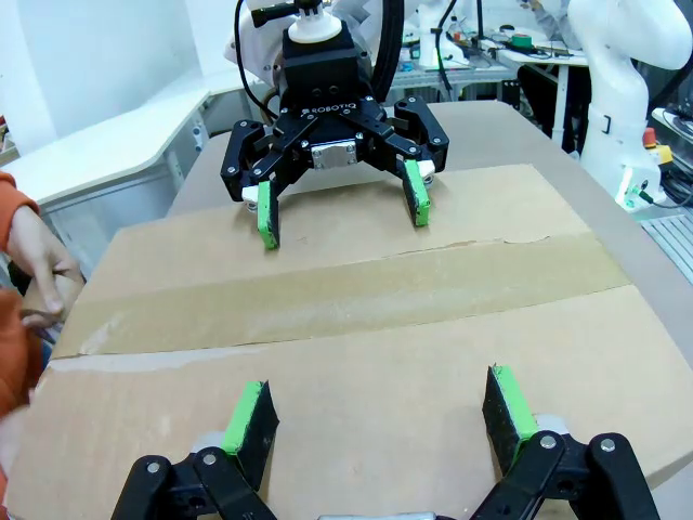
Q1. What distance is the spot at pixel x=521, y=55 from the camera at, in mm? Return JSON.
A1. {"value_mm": 1485}

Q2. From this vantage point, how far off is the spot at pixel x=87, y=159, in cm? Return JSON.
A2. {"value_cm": 81.8}

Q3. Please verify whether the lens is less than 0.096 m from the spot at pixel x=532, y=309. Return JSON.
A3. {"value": false}

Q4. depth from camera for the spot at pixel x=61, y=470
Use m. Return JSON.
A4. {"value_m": 0.123}

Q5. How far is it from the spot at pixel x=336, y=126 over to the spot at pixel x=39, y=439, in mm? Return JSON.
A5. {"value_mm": 264}

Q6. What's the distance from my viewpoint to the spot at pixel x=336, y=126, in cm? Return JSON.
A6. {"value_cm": 26.4}

